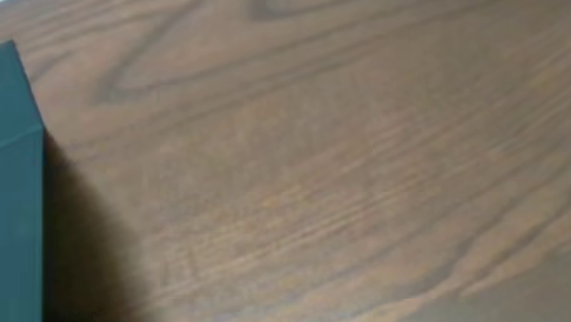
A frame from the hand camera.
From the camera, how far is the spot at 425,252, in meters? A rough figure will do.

approx. 0.38 m

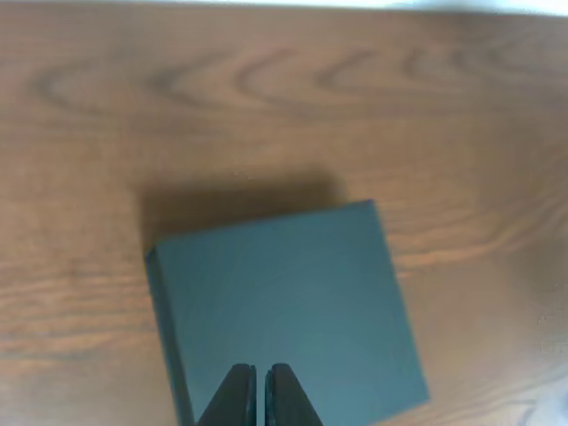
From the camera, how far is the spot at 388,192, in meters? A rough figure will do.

approx. 0.55 m

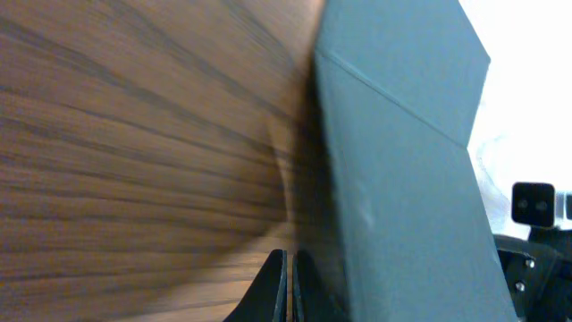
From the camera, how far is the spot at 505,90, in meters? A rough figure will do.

approx. 0.30 m

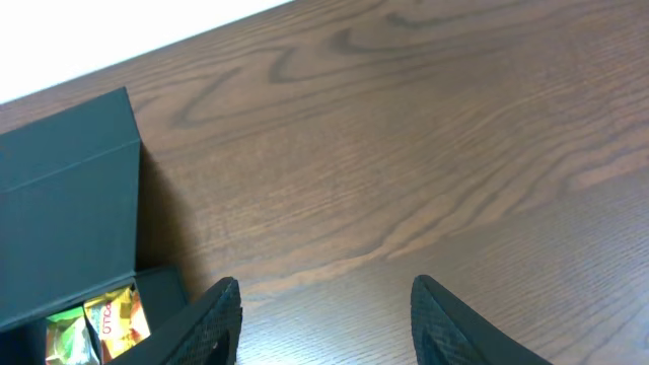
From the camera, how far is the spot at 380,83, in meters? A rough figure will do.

approx. 0.41 m

